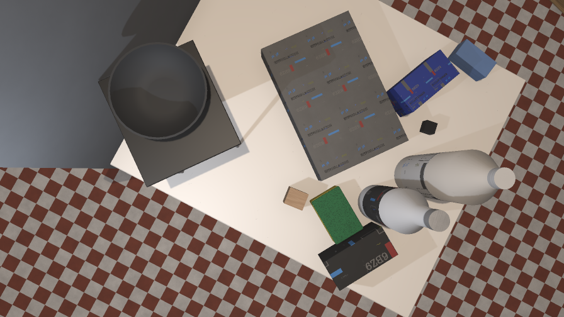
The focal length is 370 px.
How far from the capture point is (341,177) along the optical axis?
31.94 inches

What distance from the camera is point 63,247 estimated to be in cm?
144.8

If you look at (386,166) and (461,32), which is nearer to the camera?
(386,166)

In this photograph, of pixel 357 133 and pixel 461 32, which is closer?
pixel 357 133

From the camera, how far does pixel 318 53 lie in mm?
762

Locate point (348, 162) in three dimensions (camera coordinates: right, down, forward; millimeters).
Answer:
(135, 8, 758)

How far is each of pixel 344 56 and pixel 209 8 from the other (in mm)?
310

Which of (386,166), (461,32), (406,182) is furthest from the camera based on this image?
(461,32)

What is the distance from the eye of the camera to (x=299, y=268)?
148.7cm

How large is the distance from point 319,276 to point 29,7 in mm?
1333

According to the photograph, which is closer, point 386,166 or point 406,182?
point 406,182

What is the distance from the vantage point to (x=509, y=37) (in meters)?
1.556

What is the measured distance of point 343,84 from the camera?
30.02 inches

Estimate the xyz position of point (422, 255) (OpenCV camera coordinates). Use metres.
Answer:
(0.307, 0.212, 0.814)

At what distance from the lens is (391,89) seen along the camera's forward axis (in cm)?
76.2

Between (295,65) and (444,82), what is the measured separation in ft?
0.995

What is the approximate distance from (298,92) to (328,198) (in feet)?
0.738

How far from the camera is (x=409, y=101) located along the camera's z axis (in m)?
0.748

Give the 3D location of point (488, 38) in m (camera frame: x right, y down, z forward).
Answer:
(0.858, -0.502, 1.552)

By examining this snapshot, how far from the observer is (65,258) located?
144.7 cm

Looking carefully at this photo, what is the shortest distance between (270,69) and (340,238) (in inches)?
14.71

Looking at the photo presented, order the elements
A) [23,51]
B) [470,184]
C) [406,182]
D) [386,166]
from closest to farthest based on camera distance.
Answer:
[23,51] → [470,184] → [406,182] → [386,166]

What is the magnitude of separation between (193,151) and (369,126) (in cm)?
36.9
